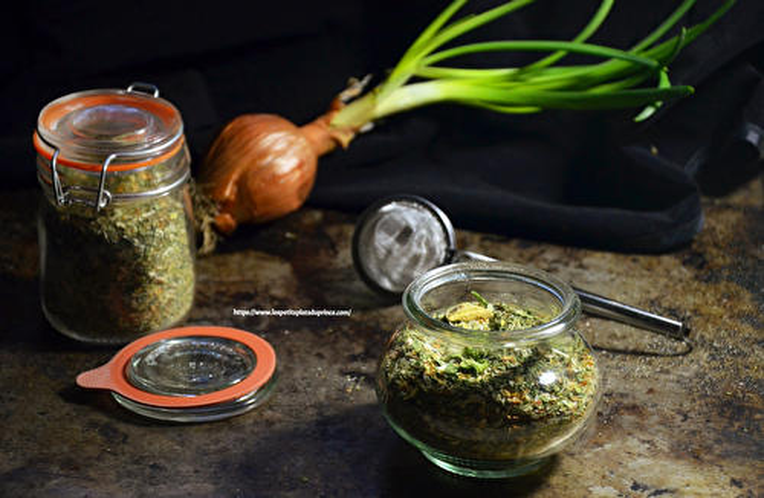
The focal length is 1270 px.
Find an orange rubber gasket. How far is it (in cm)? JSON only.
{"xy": [228, 394], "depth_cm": 49.8}
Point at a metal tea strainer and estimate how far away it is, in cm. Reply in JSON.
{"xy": [433, 245], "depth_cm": 58.5}
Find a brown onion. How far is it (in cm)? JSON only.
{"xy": [266, 167], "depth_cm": 63.4}
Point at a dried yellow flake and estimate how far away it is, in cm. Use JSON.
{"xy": [468, 312], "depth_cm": 46.4}
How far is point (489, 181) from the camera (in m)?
0.718
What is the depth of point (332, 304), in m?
0.583
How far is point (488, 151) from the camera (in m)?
0.739
